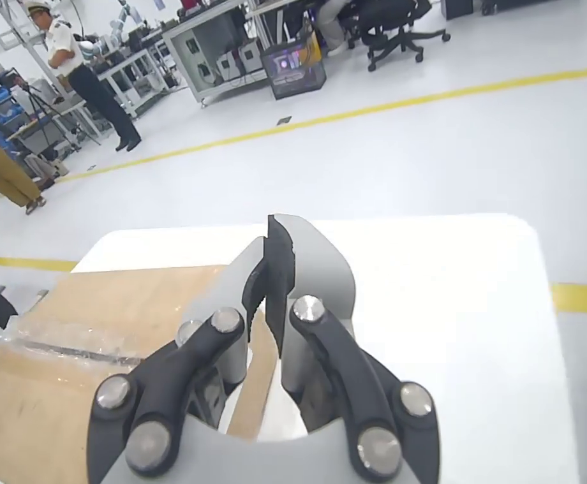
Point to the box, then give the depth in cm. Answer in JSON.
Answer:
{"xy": [85, 330], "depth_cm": 32.9}

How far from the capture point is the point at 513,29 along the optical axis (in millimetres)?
2281

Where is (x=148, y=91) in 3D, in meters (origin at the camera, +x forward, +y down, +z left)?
(4.700, -2.415, 2.348)

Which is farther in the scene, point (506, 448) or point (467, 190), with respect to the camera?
point (467, 190)

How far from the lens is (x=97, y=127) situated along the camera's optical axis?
4.32 metres

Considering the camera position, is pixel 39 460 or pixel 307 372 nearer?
pixel 307 372

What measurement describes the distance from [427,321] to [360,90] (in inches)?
96.09

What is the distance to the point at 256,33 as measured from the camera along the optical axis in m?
3.15

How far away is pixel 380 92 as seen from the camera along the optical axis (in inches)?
90.03

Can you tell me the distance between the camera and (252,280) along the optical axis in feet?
0.34

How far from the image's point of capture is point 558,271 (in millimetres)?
979

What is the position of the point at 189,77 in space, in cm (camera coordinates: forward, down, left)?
(344.9, -191.6, 123.6)

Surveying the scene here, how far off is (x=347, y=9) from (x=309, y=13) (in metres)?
0.40

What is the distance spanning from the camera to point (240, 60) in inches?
126.00

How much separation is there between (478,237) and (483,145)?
1.34 m

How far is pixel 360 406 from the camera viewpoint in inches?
2.55

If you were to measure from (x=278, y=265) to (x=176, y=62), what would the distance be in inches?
159.56

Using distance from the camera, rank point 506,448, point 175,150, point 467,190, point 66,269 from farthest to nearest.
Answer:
point 175,150 > point 66,269 > point 467,190 > point 506,448
